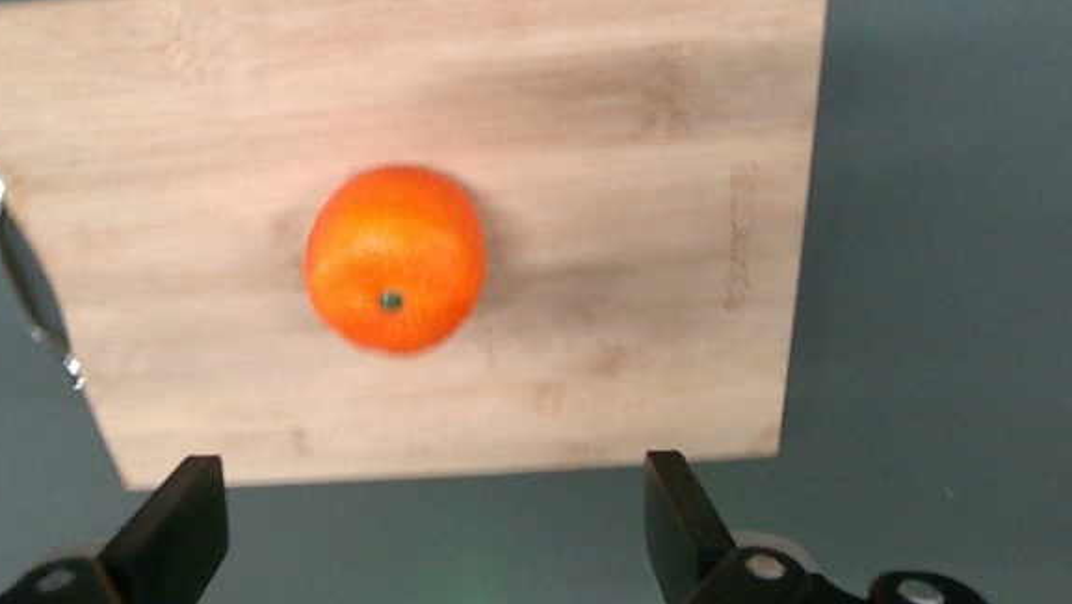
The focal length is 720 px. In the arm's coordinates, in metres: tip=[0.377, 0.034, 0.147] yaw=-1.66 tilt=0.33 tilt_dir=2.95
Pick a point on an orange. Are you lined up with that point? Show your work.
Orange: pixel (396, 248)
Spot straight below the gripper: (462, 289)
Error right in the image ≈ -0.022 m
Error up in the image ≈ 0.018 m
Image right, in the arm's axes = (cos(yaw), sin(yaw)) = (cos(-1.66), sin(-1.66)) = (-0.089, -0.996)
Image up, in the arm's axes = (-sin(yaw), cos(yaw)) = (0.996, -0.089)
Move = error right × image right + error up × image up = -0.022 × (-0.089, -0.996) + 0.018 × (0.996, -0.089) = (0.020, 0.020) m
Target = tip + move = (0.377, 0.034) + (0.020, 0.020) = (0.397, 0.054) m
Distance to move = √(0.020² + 0.020²) = 0.028 m
Lined up (within 0.02 m)? 0.028 ≥ 0.02, so no
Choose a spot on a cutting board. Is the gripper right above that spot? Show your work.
Cutting board: pixel (615, 93)
Spot straight below the gripper: (462, 289)
Error right in the image ≈ 0.058 m
Error up in the image ≈ 0.058 m
Image right, in the arm's axes = (cos(yaw), sin(yaw)) = (cos(-1.66), sin(-1.66)) = (-0.089, -0.996)
Image up, in the arm's axes = (-sin(yaw), cos(yaw)) = (0.996, -0.089)
Move = error right × image right + error up × image up = 0.058 × (-0.089, -0.996) + 0.058 × (0.996, -0.089) = (0.053, -0.063) m
Target = tip + move = (0.377, 0.034) + (0.053, -0.063) = (0.430, -0.029) m
Distance to move = √(0.053² + (-0.063)²) = 0.082 m
Lined up (within 0.02 m)? 0.082 ≥ 0.02, so no
